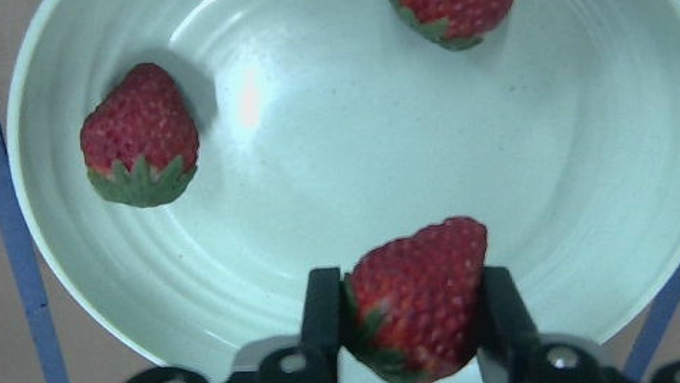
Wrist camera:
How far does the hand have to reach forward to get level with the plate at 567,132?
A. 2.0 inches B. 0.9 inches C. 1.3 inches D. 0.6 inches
A.
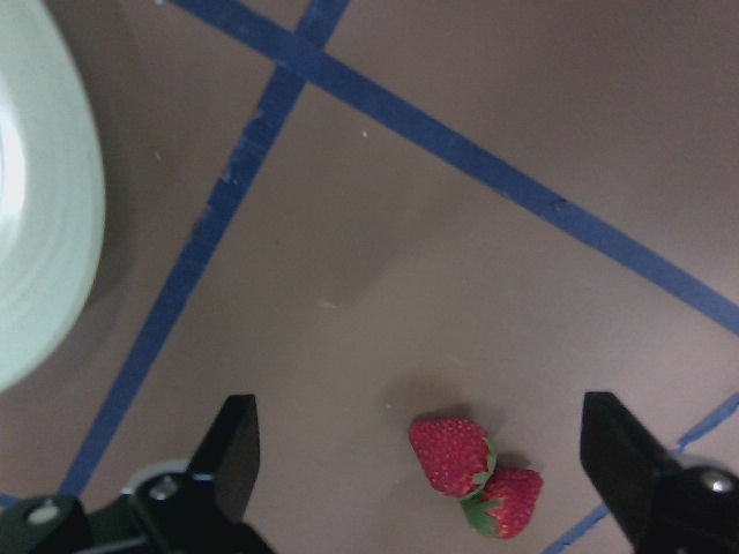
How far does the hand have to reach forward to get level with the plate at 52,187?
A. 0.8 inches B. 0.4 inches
B.
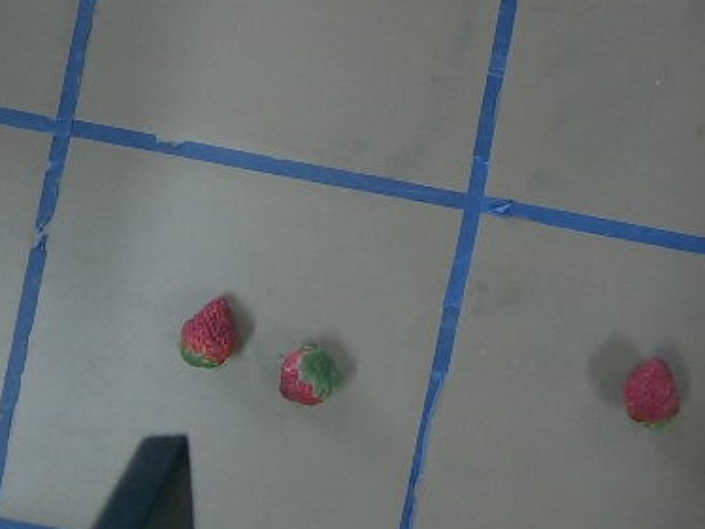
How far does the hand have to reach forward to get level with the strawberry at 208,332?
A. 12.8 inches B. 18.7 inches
A.
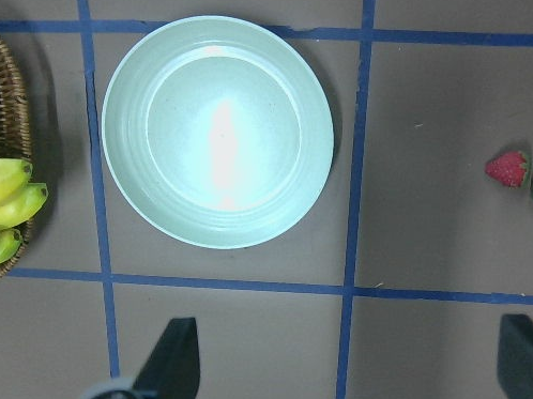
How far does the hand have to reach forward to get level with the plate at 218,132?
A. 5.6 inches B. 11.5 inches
B.
